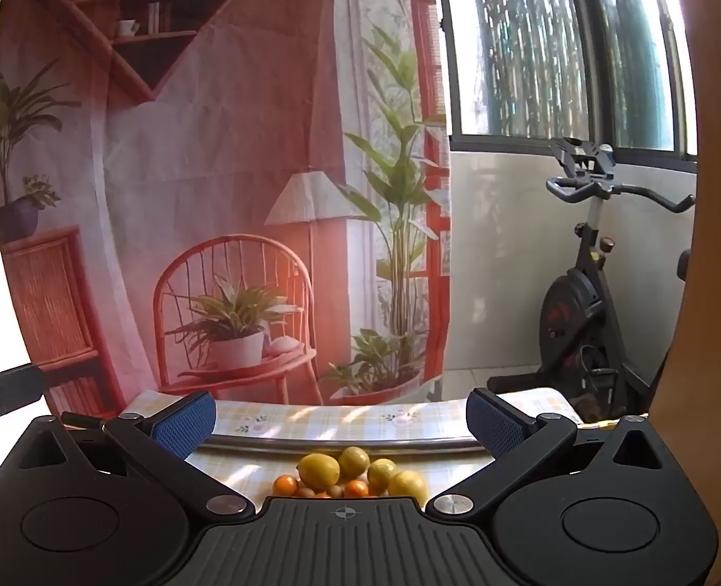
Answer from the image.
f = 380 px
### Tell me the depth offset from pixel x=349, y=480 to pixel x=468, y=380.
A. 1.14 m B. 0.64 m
A.

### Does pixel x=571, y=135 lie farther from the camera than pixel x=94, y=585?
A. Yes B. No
A.

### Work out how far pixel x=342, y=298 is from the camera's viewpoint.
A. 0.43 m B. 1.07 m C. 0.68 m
B.

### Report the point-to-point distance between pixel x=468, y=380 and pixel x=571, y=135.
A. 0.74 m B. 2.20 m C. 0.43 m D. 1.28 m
D.

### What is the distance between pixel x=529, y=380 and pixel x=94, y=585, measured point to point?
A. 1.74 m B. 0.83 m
A.

